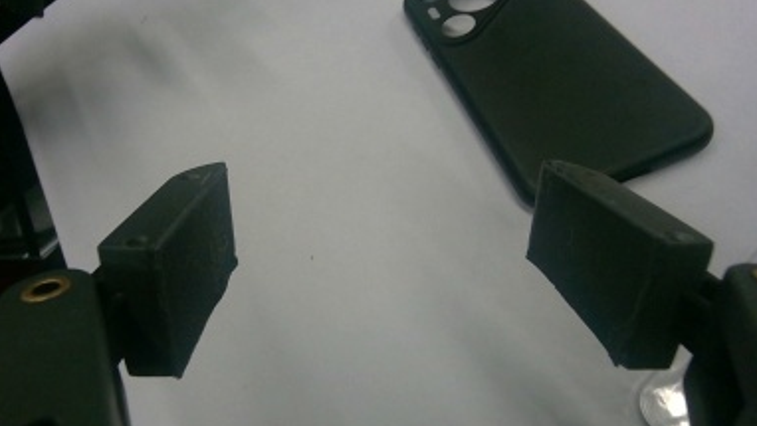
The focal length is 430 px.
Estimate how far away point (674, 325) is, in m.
0.07
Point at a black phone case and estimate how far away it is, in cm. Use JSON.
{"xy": [567, 98], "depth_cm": 18.8}
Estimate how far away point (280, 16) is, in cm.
30.5
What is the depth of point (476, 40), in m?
0.22
